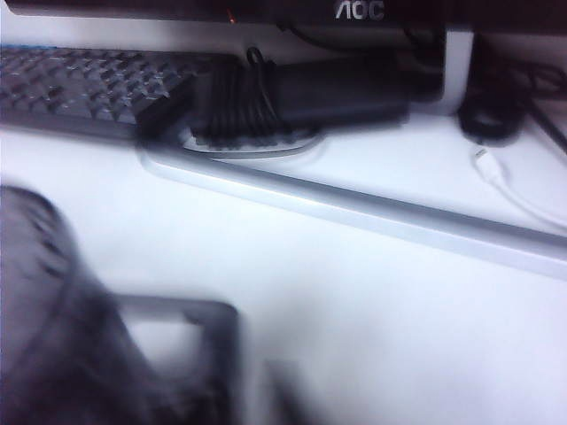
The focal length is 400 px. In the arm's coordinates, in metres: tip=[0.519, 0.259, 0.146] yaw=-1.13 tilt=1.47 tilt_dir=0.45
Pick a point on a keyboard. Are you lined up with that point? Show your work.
Keyboard: at (107, 93)
Where the gripper would land if lowered vertically: below the picture
Offset right in the picture ~ -0.132 m
Offset up in the picture ~ 0.237 m
Picture right, in the arm's axes = (cos(yaw), sin(yaw)) = (cos(-1.13), sin(-1.13)) = (0.427, -0.904)
Picture up, in the arm's axes = (-sin(yaw), cos(yaw)) = (0.904, 0.427)
Move = offset right * picture right + offset up * picture up = -0.132 * (0.427, -0.904) + 0.237 * (0.904, 0.427) = (0.158, 0.221) m
Goal = tip + move = (0.519, 0.259) + (0.158, 0.221) = (0.677, 0.480) m
Length of the move = sqrt(0.158**2 + 0.221**2) = 0.272 m
Lined up (within 0.02 m)? 0.272 >= 0.02, so no
